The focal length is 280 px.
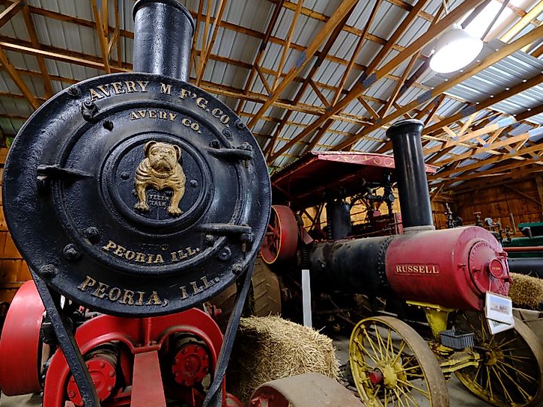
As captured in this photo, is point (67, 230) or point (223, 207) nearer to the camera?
point (67, 230)

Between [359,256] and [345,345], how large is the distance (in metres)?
1.81

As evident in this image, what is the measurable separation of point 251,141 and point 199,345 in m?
1.18

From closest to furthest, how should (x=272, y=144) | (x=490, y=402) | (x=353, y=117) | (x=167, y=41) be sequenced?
(x=167, y=41) < (x=490, y=402) < (x=353, y=117) < (x=272, y=144)

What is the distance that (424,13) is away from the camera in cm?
544

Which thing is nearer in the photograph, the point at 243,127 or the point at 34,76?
the point at 243,127

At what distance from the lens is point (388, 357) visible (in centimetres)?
249

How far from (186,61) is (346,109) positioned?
23.6 feet

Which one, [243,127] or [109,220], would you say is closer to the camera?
[109,220]

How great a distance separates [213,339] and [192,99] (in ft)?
4.45

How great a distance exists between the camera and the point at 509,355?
2.86 metres

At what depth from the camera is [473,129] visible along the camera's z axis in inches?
395

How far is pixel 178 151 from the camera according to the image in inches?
46.7

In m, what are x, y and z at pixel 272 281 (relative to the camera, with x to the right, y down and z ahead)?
(0.01, 1.11, 4.03)

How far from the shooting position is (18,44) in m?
4.53

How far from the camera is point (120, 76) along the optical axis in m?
1.20

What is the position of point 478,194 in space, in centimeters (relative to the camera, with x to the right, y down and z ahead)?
(1110, -50, 1589)

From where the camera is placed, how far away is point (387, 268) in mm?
2988

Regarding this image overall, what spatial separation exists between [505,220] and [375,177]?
14415mm

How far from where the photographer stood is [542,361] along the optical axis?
257 cm

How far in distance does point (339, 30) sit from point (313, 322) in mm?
5384

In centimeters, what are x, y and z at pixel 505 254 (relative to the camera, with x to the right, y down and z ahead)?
(194, 42, 246)

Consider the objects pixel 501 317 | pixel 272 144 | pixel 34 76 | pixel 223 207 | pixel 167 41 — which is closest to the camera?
pixel 223 207
